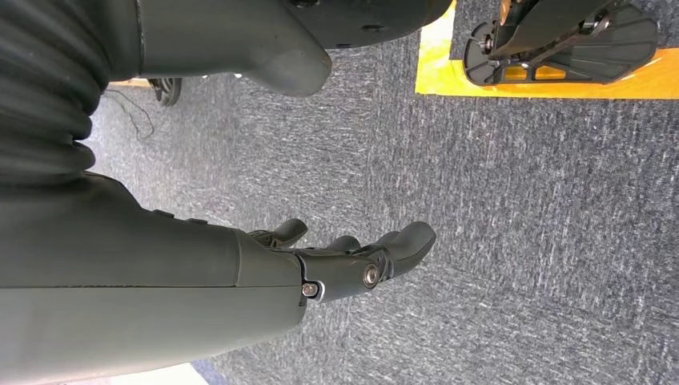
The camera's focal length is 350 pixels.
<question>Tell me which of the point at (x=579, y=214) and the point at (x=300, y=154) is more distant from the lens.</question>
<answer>The point at (x=300, y=154)</answer>
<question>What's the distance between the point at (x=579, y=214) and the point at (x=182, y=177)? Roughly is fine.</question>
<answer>113 centimetres</answer>
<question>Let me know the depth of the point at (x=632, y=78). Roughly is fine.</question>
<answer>41 centimetres</answer>
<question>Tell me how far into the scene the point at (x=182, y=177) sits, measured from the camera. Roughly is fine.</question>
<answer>118 centimetres</answer>
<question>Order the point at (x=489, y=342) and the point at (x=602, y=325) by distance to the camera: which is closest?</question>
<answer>The point at (x=602, y=325)</answer>
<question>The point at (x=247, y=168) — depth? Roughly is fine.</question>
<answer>93 centimetres</answer>
